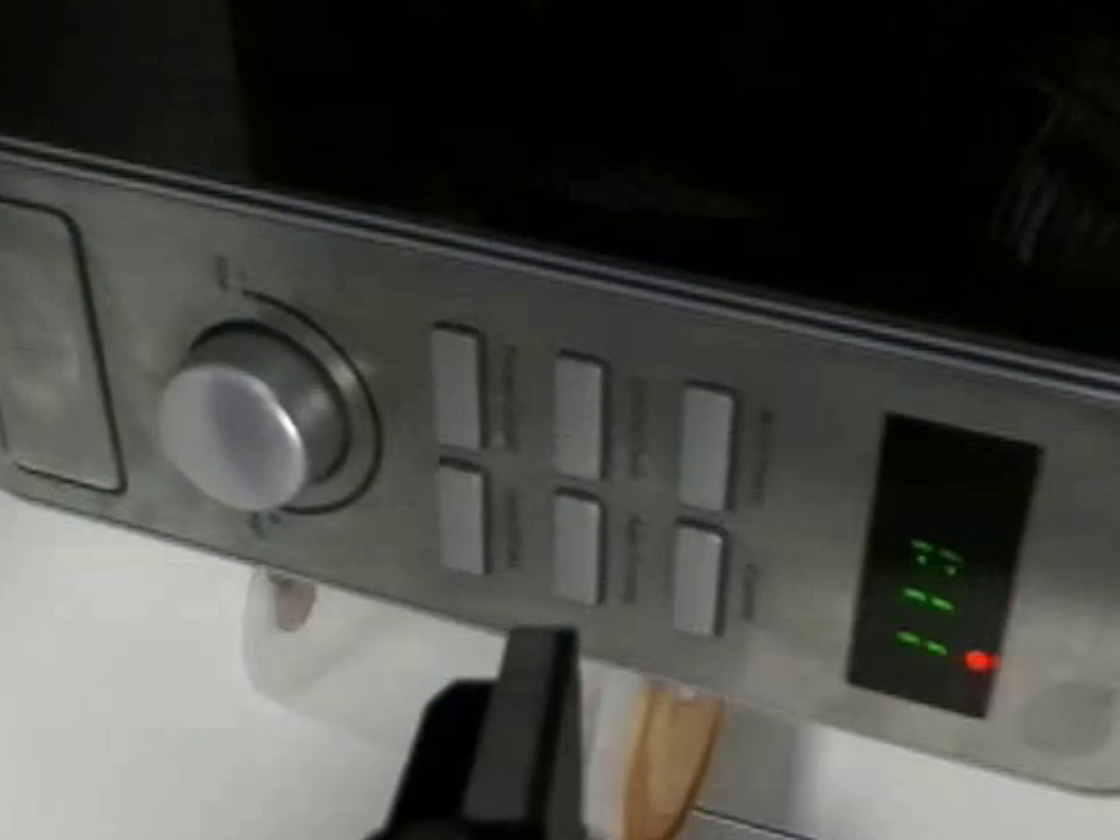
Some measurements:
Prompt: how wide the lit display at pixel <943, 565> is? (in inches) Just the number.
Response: 0.9

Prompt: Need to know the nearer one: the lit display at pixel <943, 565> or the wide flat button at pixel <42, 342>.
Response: lit display

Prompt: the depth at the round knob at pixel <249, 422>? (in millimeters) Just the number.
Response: 283

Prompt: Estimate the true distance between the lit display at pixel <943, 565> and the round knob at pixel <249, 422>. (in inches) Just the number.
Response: 4.7

